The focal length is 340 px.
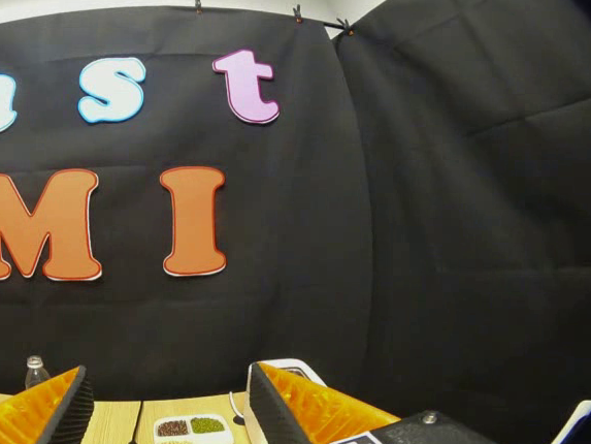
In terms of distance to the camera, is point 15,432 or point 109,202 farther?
point 109,202

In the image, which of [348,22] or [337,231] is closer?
[337,231]

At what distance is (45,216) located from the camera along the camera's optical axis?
614 millimetres

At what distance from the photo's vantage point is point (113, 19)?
0.738m

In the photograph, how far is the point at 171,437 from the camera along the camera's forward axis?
0.488 metres

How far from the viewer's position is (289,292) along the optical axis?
0.893m

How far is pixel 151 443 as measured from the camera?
0.467 m

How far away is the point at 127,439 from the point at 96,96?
37.23 inches

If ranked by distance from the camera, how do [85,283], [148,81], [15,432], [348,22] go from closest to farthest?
[15,432] < [85,283] < [148,81] < [348,22]

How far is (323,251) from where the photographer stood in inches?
37.44

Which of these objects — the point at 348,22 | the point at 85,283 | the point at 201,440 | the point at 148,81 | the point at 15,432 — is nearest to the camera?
the point at 15,432

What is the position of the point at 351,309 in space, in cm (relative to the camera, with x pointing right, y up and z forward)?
(18.9, -29.4, 98.7)

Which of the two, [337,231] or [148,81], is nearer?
[148,81]

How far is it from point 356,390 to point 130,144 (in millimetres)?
1124

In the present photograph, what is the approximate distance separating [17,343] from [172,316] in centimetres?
43.1

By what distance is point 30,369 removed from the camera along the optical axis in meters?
0.406

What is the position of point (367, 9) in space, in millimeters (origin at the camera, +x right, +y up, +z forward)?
(428, 978, 1113)

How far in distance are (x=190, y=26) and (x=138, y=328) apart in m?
1.037

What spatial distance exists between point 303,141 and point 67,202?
68.3 cm

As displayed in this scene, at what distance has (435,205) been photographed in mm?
903

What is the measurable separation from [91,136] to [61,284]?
0.437 metres

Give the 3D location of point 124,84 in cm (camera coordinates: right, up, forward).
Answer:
(-42.4, 43.3, 72.9)

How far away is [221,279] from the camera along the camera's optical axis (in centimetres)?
81.2
